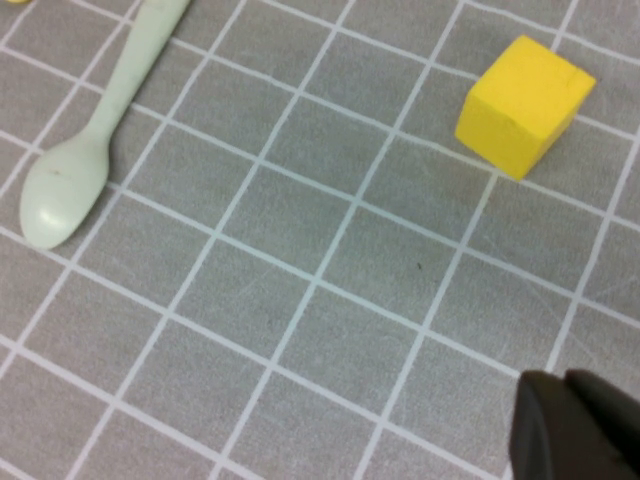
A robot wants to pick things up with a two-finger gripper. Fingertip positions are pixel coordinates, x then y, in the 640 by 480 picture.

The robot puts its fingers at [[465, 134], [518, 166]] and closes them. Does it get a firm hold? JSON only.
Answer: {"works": false, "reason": "too_narrow"}

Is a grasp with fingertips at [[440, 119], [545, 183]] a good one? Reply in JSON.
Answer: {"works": true}

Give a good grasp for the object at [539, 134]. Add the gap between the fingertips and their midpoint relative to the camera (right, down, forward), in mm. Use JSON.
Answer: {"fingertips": [[459, 85], [572, 161]], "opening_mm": 58, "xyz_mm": [85, -57, 262]}

